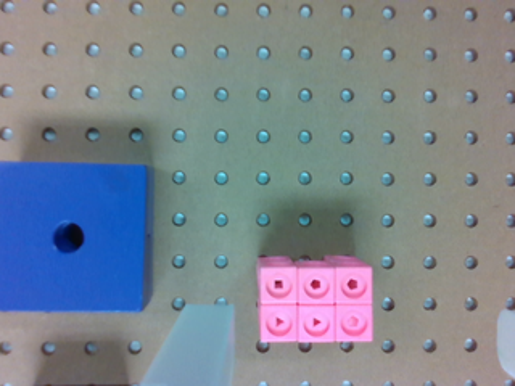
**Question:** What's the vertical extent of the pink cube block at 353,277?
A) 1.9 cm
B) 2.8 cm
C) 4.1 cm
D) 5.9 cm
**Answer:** C

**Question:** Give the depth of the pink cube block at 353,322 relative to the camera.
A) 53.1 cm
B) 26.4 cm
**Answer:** B

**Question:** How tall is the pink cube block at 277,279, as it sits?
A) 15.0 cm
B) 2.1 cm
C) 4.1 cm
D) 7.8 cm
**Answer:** C

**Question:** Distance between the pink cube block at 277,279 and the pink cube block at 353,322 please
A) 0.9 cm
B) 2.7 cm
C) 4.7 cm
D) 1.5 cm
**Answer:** C

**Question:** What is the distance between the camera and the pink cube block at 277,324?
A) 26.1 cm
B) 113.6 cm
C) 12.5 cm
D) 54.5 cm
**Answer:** A

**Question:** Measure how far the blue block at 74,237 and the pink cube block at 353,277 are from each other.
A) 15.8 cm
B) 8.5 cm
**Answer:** A

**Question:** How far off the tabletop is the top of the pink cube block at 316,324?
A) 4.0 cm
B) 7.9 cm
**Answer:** A

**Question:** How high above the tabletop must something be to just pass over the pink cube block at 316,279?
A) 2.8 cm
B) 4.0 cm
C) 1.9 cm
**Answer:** B

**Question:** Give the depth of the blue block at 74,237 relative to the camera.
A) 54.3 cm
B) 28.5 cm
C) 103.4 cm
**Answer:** B

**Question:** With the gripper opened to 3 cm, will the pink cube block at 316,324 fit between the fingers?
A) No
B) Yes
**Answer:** B

